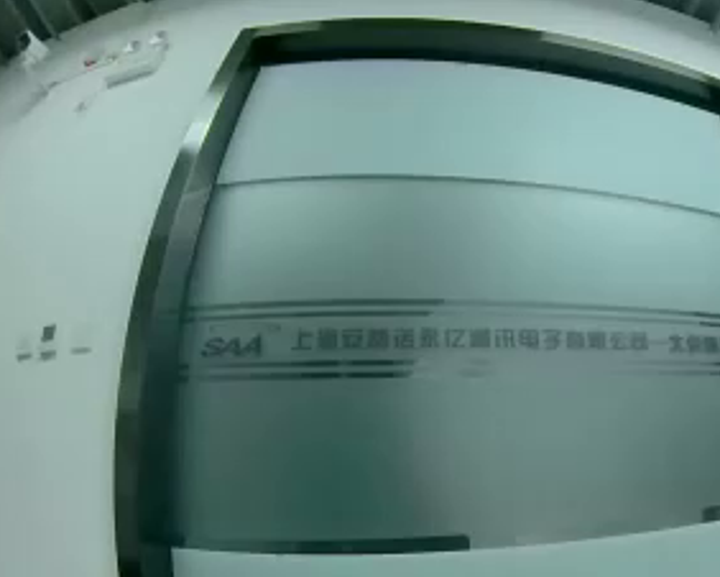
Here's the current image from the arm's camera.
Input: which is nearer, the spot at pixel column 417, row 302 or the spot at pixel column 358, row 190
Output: the spot at pixel column 417, row 302
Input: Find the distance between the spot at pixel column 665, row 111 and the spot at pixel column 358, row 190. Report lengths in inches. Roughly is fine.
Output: approx. 46 in
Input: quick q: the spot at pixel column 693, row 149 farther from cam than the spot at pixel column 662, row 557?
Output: yes
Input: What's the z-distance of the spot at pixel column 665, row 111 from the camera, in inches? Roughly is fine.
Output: approx. 46 in
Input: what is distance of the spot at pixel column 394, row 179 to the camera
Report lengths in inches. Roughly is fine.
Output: approx. 47 in
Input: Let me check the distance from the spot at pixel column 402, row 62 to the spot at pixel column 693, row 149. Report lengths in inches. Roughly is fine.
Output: approx. 43 in
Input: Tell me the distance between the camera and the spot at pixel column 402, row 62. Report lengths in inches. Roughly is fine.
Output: approx. 56 in
